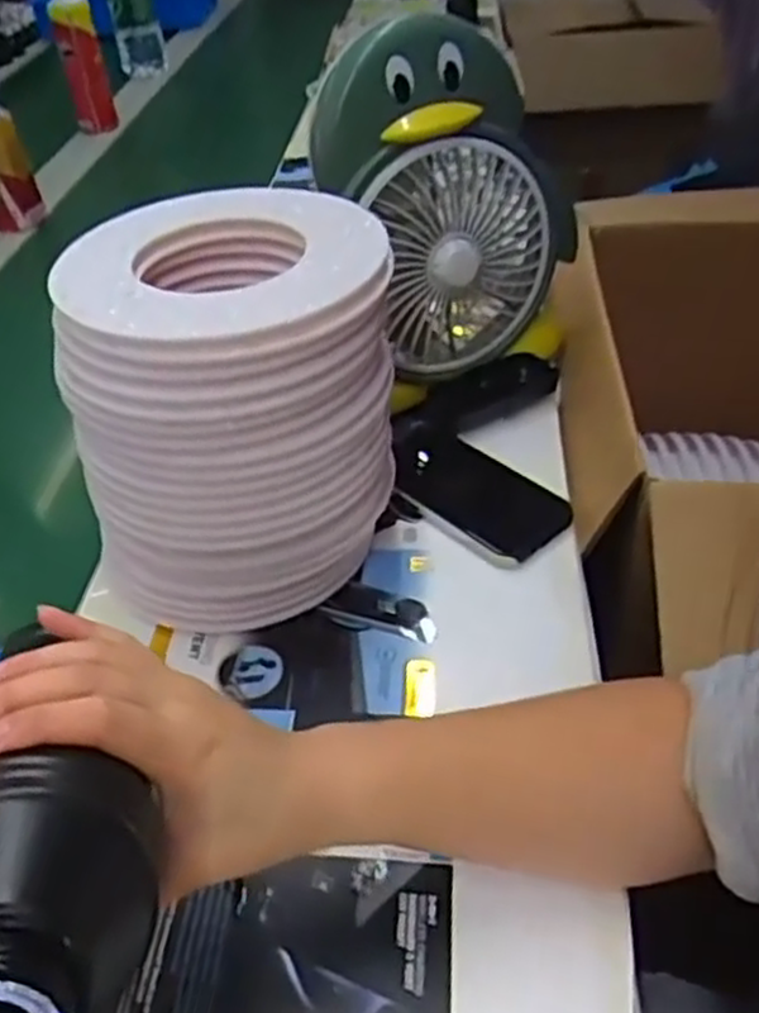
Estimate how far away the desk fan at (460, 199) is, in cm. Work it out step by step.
Edge pixels: (374, 24), (507, 352)
Actual span ≈ 28.4 cm
Span in the image = √((507 − 374)² + (352 − 24)²) = 354 px
Focal length ≈ 900 px
Distance from the camera = focal length × actual span / span in the image = 900 × 28.4 / 354 = 72.2 cm
